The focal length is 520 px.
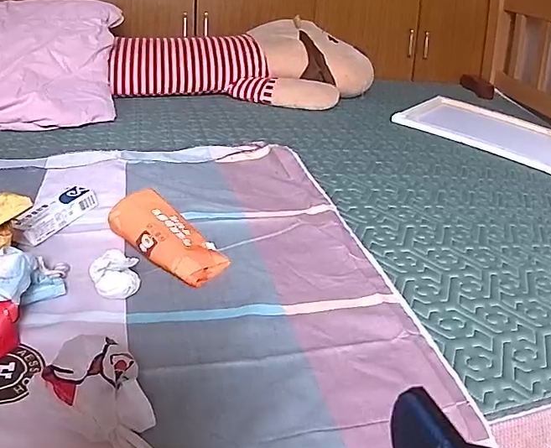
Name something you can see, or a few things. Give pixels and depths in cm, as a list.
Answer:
- small white box (57, 207): 62.9 cm
- pink pillow (11, 66): 99.3 cm
- white paper wad (114, 275): 49.4 cm
- striped plush toy (239, 61): 126.9 cm
- white flat tray (494, 137): 120.1 cm
- orange packet (166, 237): 55.9 cm

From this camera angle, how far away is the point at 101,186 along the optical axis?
2.427 feet

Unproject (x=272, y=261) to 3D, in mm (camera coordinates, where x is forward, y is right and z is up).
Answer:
(602, -3, -43)

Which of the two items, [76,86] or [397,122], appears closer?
[76,86]

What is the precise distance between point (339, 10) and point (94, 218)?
128.6 cm

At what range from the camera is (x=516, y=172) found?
101.5cm

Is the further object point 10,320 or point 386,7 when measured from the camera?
point 386,7

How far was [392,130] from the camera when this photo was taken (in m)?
1.169

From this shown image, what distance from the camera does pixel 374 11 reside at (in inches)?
64.91

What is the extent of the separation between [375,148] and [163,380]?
743 millimetres

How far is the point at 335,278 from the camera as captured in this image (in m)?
0.583

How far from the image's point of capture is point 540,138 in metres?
1.275

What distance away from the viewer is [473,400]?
42.9 centimetres

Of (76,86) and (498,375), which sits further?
(76,86)

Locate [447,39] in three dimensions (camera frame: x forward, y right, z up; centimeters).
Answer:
(174.1, 64.9, 67.0)

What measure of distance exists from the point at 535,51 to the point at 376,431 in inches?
63.36

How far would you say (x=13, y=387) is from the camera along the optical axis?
37.7 centimetres

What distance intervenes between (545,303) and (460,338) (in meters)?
0.167
